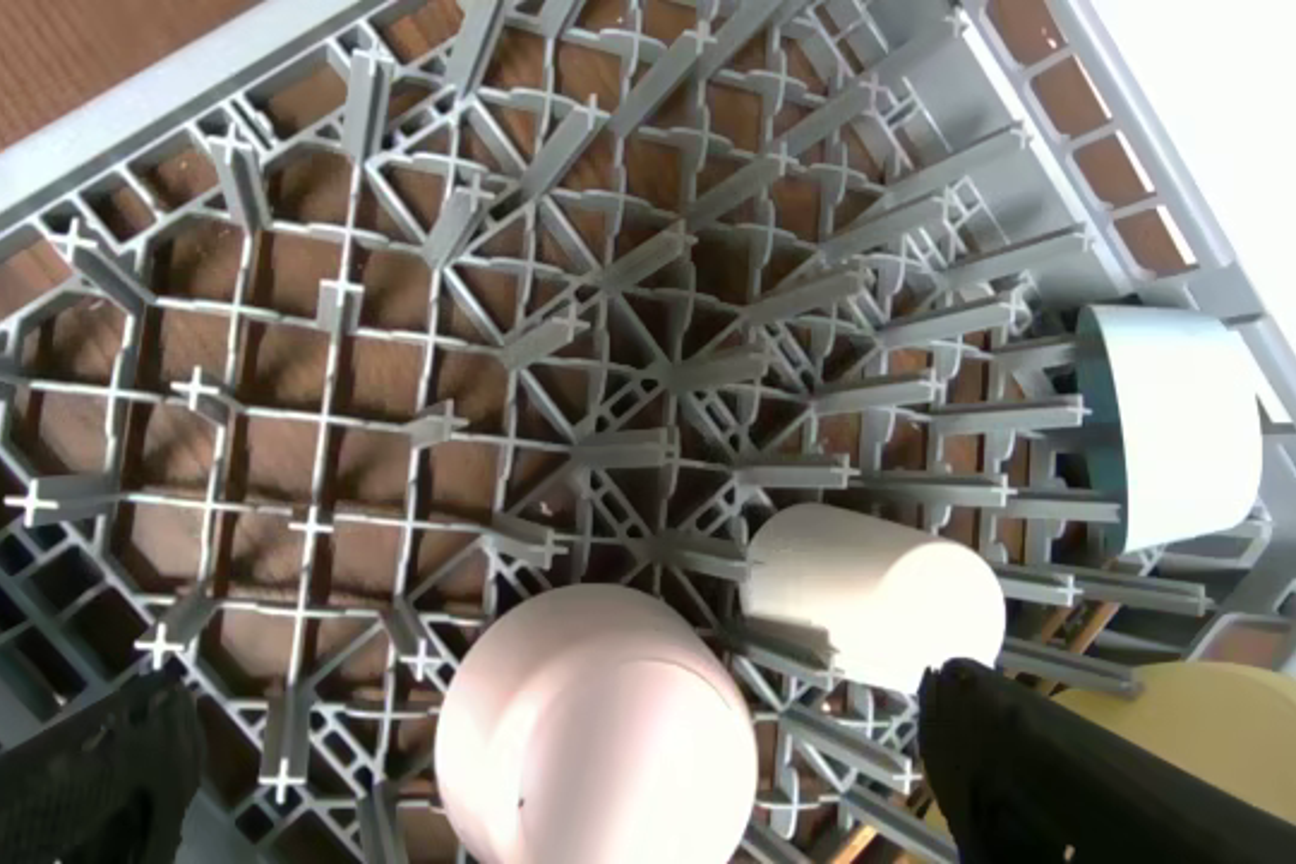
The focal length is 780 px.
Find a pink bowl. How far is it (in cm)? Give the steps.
Location: (591, 735)
Endpoints: (438, 723), (752, 723)
Apparent span = 752 − 438 = 314 px
Real span ≈ 11.1 cm
Depth = focal length × real span / apparent span = 780 × 11.1 / 314 = 27.6 cm
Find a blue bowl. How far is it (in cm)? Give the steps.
Location: (1182, 433)
Endpoints: (1160, 311), (1181, 538)
Apparent span = √((1181 − 1160)² + (538 − 311)²) = 228 px
Real span ≈ 10.0 cm
Depth = focal length × real span / apparent span = 780 × 10.0 / 228 = 34.2 cm
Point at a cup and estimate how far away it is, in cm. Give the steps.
Location: (867, 596)
Endpoints: (851, 682), (894, 525)
Apparent span = √((894 − 851)² + (682 − 525)²) = 163 px
Real span ≈ 6.2 cm
Depth = focal length × real span / apparent span = 780 × 6.2 / 163 = 29.7 cm
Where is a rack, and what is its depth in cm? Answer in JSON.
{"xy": [255, 433], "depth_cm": 31.5}
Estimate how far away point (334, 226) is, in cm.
31.6
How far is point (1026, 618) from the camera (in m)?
0.403
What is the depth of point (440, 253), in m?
0.318
